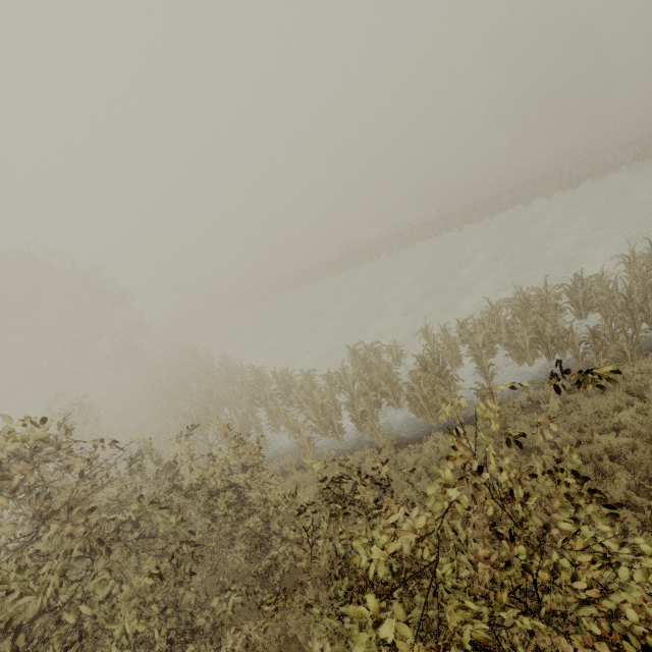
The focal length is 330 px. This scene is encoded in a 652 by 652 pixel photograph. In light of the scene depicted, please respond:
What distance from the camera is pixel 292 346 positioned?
23672 mm

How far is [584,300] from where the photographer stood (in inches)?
442

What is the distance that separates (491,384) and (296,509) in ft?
22.2

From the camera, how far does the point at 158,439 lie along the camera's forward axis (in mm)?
17234

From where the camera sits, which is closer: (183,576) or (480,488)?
(480,488)

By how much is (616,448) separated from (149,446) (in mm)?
10231

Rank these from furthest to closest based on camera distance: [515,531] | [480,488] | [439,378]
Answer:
[439,378] > [515,531] > [480,488]

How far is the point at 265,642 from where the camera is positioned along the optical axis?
6273mm

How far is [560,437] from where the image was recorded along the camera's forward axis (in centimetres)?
758

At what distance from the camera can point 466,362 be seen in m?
12.7

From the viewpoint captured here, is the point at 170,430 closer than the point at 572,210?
Yes

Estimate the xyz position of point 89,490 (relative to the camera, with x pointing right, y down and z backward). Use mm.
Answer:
(-4362, 3030, -6004)

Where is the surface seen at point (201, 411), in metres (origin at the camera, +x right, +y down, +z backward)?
(-5.96, 4.06, -15.57)

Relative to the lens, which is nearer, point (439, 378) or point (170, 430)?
point (439, 378)

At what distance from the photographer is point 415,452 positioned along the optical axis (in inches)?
368

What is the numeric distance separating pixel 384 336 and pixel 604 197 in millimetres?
19322

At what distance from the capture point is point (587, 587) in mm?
2105

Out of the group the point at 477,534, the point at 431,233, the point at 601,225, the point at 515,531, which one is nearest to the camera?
the point at 515,531
